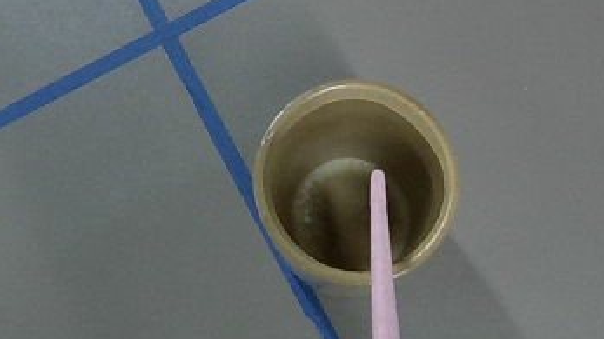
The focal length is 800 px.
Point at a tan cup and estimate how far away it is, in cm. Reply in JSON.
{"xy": [335, 160], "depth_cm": 43.0}
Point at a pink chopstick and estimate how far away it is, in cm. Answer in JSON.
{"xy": [385, 317], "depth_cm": 20.9}
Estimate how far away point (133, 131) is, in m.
0.45
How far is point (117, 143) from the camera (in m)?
0.45
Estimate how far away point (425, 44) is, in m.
0.46
